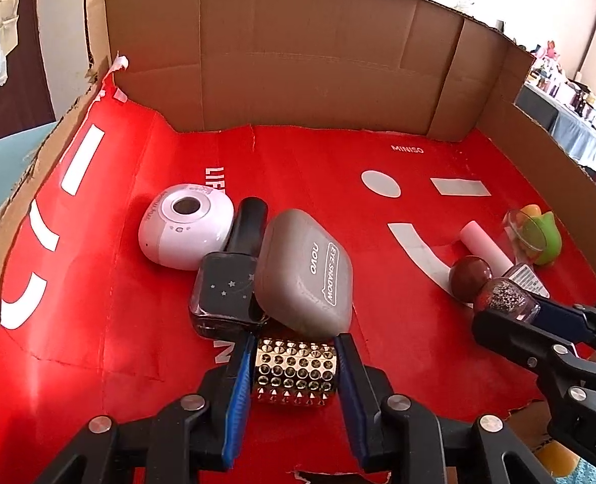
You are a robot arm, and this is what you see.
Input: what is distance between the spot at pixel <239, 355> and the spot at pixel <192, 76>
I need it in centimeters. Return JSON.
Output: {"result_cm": 20.5}
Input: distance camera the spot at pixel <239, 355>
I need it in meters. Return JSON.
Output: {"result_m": 0.098}
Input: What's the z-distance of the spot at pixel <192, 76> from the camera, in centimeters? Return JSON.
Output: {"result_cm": 20.4}
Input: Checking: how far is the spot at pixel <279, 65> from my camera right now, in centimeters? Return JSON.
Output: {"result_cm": 21.5}
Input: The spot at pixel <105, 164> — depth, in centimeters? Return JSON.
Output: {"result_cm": 15.5}
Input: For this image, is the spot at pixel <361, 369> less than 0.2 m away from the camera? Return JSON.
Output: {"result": true}
